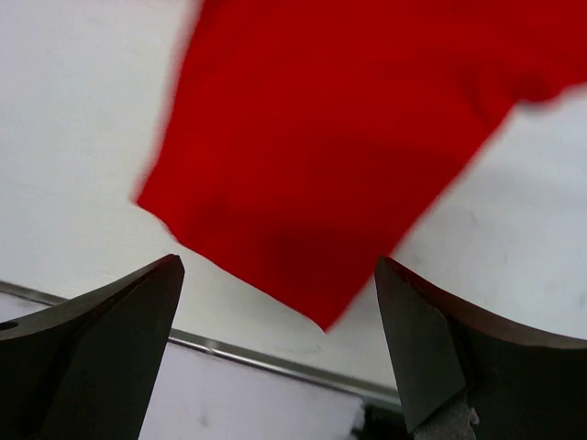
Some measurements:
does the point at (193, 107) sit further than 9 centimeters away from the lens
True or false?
true
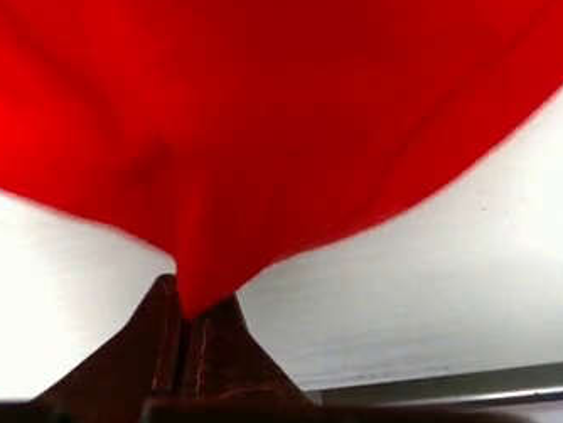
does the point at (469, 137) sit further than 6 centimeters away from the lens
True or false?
true
